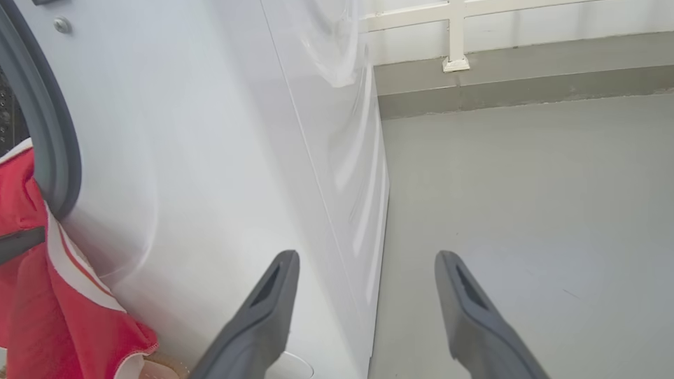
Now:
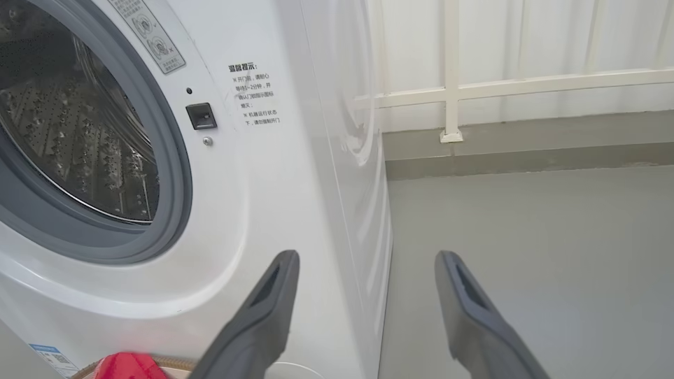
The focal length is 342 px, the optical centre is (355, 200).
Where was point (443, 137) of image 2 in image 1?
[446, 65]
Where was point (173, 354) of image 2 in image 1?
hidden
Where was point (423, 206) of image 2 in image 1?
[424, 147]
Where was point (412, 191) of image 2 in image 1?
[411, 131]
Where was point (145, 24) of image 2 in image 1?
out of view
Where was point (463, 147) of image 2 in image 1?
[470, 76]
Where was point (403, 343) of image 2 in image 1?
[403, 307]
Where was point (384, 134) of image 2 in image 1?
[376, 67]
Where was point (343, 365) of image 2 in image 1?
[324, 347]
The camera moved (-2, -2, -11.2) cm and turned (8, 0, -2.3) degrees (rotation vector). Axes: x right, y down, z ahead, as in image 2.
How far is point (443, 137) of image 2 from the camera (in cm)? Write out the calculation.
Match in image 1: (446, 65)
Lens distortion: small
Without the rotation = (446, 65) rotated by (-8, 0, 2.3) degrees = (446, 121)
Parallax in y = 121 - 137 = -16 px
Pixels from centre = 121 - 200 = -79 px
Depth = (focal length · move down - pixels from centre · move ahead) / parallax = (342 · (-2) - (-79) · (-11.2)) / (-16) = (-684 - 884.8) / (-16) = -1568.8 / (-16) = 98.0 cm
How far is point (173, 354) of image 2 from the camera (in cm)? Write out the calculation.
Match in image 1: hidden, so can't triangulate
Estimated depth ≈ 44.9 cm
